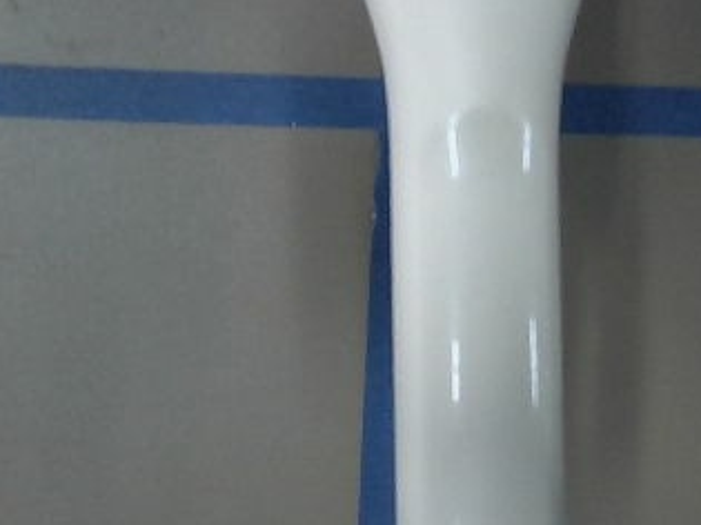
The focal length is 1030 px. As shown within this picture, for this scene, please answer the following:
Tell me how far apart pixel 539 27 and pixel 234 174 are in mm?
79

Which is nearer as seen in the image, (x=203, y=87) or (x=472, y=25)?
(x=472, y=25)

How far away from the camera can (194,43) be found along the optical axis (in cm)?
18.7

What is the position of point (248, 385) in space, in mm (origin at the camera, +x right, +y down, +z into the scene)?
(-21, 25, 215)

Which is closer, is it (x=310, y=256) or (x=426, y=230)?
(x=426, y=230)

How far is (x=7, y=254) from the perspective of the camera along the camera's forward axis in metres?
0.202

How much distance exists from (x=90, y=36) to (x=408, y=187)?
77mm

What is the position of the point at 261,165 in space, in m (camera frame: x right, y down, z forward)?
(-0.017, -0.019, 0.197)

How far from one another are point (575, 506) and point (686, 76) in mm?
99

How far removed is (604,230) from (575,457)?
0.053 m

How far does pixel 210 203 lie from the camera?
0.654 ft

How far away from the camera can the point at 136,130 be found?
0.193 meters

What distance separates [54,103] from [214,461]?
82 mm

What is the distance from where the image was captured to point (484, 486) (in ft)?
0.465

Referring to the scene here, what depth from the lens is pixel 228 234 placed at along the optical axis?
0.202 metres

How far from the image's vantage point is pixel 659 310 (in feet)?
0.695

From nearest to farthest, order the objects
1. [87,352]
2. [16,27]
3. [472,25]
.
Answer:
[472,25] → [16,27] → [87,352]

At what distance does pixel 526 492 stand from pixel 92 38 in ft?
0.361

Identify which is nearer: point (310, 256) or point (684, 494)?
point (310, 256)

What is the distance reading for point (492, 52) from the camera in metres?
0.135

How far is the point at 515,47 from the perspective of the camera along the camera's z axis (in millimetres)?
135

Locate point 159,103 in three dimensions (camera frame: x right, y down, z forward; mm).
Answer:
(-35, -29, 191)

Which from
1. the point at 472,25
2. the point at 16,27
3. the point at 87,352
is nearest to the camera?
the point at 472,25
